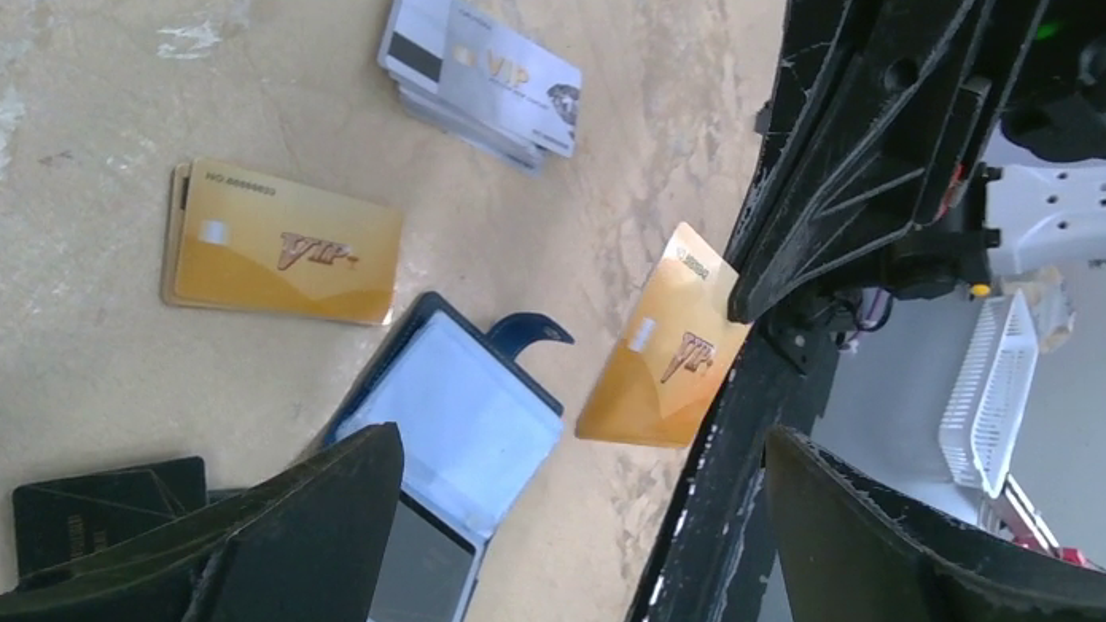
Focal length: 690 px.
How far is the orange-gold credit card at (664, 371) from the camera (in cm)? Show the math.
True size ≈ 5.9 cm
Endpoints: (628, 444), (721, 260)
Apparent size = √((721 − 628)² + (444 − 260)²) = 206 px
Distance from the camera = focal length × true size / apparent size = 690 × 5.9 / 206 = 19.8 cm
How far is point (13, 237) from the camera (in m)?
0.225
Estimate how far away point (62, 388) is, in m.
0.232
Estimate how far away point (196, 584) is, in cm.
7.3
